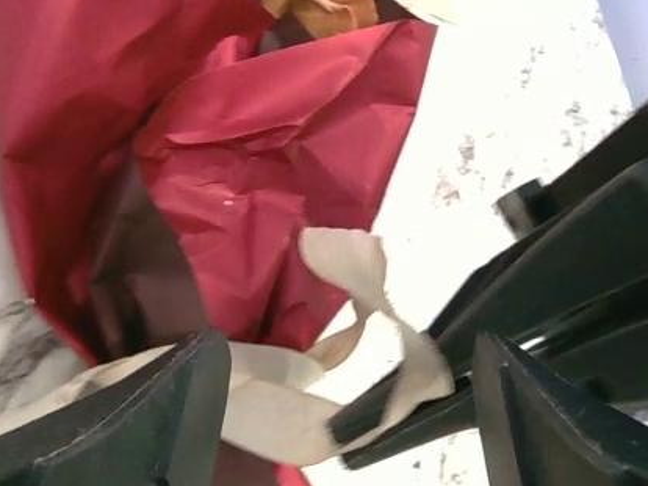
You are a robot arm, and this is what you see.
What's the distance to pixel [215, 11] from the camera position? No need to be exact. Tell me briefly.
Pixel [215, 11] has a depth from the camera of 226 millimeters.

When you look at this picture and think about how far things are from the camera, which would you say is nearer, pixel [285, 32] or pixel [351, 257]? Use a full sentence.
In the depth comparison of pixel [285, 32] and pixel [351, 257], the closer one is pixel [351, 257].

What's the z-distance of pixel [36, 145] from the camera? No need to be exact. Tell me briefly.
The range from the camera to pixel [36, 145] is 192 millimeters.

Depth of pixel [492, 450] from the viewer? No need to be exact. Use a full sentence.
From where the picture was taken, pixel [492, 450] is about 124 millimeters away.

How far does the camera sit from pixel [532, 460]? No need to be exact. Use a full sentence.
The distance from the camera to pixel [532, 460] comes out to 92 millimeters.

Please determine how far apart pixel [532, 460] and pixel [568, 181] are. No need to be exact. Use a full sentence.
Taking depth into account, pixel [532, 460] and pixel [568, 181] are 88 millimeters apart.

